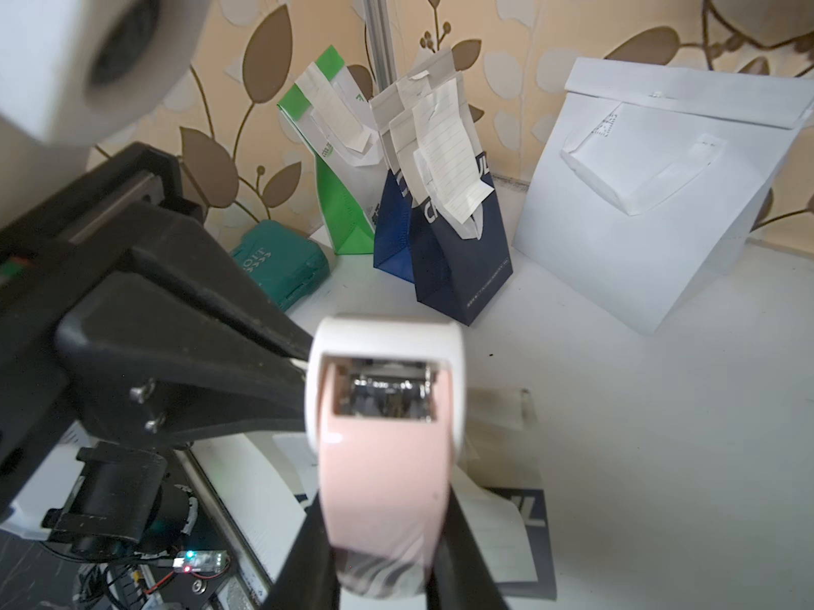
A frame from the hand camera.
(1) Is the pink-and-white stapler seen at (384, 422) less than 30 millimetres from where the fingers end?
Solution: no
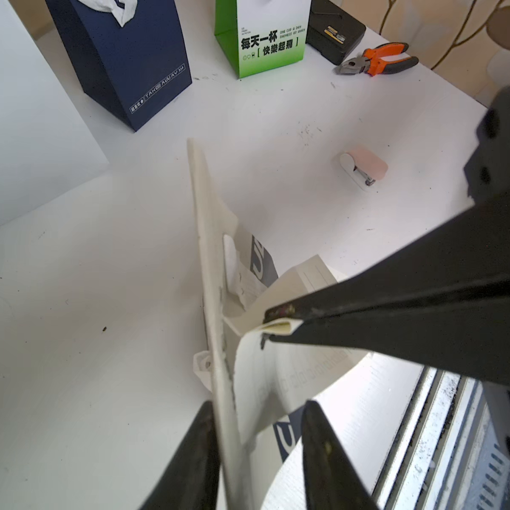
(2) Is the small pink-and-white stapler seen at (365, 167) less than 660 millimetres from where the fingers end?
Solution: yes
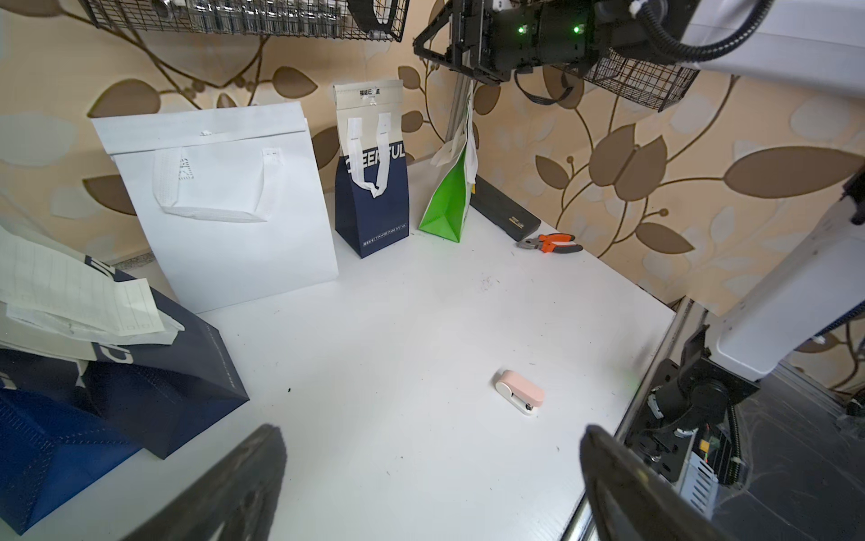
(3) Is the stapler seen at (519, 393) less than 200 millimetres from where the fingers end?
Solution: no
